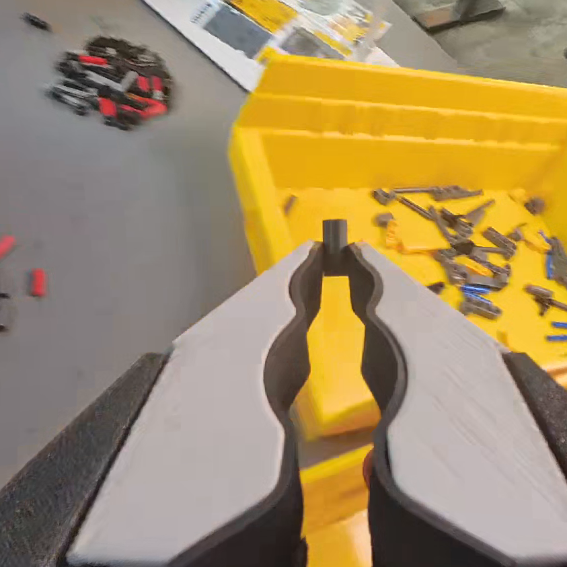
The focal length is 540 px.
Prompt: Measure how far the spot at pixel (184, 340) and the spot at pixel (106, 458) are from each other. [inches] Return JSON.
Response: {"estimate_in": 1.1}

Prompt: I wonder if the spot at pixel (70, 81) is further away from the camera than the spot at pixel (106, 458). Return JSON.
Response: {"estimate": true}

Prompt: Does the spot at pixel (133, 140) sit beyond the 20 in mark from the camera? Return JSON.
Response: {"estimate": false}

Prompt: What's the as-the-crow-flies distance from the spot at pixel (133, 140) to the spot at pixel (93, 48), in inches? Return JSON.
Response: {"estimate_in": 3.5}

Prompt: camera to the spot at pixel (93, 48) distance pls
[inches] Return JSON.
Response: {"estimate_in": 16.8}

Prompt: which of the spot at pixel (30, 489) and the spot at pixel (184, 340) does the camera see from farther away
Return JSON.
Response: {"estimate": "spot at pixel (184, 340)"}

